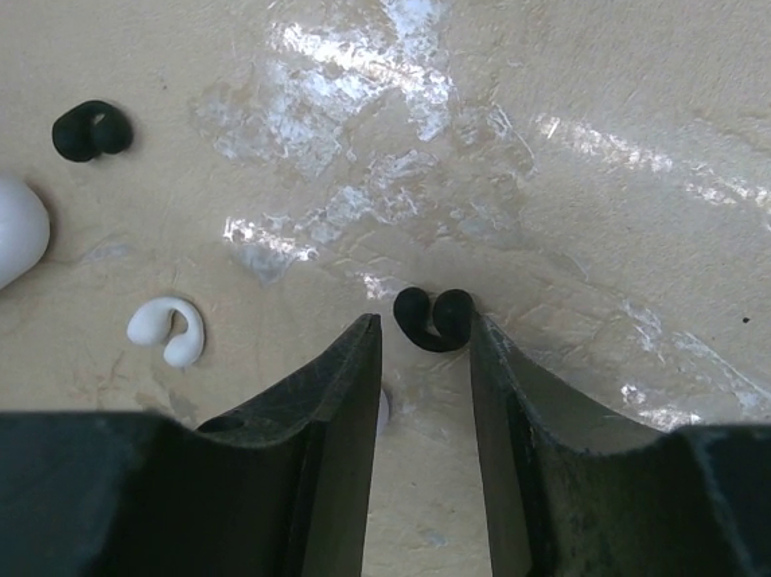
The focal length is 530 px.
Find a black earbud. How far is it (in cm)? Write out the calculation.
Position in the image: (93, 129)
Edge pixels: (52, 140), (128, 120)
Size in the image = sqrt((128 - 52)^2 + (140 - 120)^2) = 79 px
True size ≈ 2.7 cm
Distance from the camera = focal length * true size / size in the image = 530 * 2.7 / 79 = 18.1 cm
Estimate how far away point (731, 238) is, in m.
0.156
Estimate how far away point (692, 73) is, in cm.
15.4
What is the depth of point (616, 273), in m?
0.165
